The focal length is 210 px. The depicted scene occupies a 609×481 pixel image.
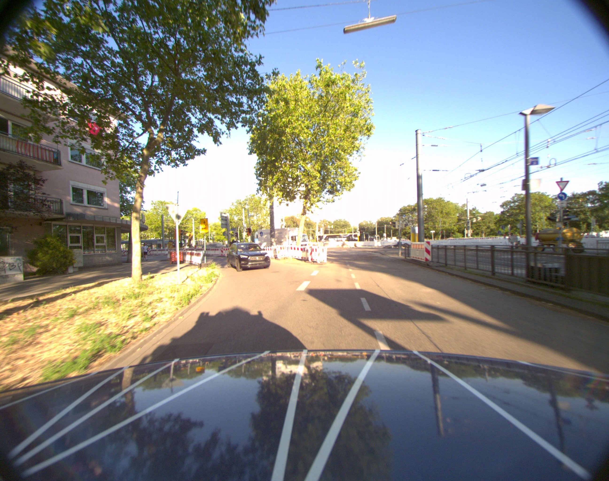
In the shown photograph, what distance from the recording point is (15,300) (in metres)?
6.82

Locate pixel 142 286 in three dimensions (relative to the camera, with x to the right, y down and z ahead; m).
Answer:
(-5.62, 1.51, 7.40)

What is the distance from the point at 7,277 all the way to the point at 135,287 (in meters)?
6.52

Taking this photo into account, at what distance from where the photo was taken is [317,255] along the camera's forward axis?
13563 millimetres

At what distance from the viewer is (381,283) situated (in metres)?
7.60

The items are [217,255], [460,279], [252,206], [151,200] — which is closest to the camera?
[460,279]

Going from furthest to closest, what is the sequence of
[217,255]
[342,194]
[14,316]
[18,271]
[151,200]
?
[151,200]
[217,255]
[342,194]
[18,271]
[14,316]

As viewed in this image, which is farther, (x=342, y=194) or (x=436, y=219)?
(x=436, y=219)

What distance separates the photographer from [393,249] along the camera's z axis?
96.8ft

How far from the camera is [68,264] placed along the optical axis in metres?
11.6

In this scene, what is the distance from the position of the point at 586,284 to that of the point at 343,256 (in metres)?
15.7

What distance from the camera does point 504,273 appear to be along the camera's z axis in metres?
7.61

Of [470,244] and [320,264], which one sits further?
[470,244]

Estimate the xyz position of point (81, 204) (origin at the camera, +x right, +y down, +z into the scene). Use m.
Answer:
(-15.34, -2.65, 14.65)

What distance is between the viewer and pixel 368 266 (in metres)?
12.4

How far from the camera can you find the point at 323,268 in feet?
40.4

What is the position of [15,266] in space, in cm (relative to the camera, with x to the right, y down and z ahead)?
(-1238, 101, 911)

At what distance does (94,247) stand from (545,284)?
22.8 metres

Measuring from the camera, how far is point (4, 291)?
26.4 feet

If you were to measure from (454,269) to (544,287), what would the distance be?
3855 millimetres

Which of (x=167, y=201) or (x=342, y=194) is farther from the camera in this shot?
(x=167, y=201)

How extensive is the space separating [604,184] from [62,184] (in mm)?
49458

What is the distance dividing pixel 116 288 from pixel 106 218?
11784 millimetres
